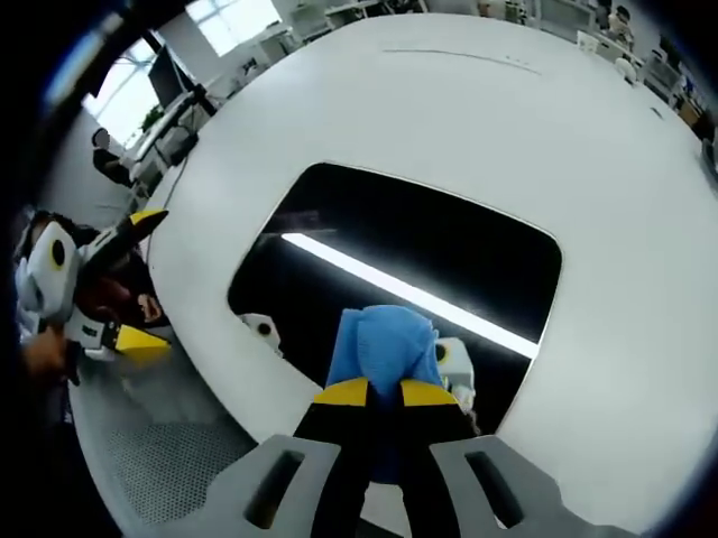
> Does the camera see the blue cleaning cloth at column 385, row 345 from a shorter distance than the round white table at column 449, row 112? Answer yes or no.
yes
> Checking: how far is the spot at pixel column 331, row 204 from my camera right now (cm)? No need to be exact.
18 cm
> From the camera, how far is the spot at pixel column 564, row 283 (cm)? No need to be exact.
12 cm
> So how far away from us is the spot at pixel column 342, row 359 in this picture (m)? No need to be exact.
0.12 m
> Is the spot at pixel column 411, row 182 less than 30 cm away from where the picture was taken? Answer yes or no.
yes
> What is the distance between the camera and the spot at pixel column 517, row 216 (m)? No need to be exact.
0.15 m
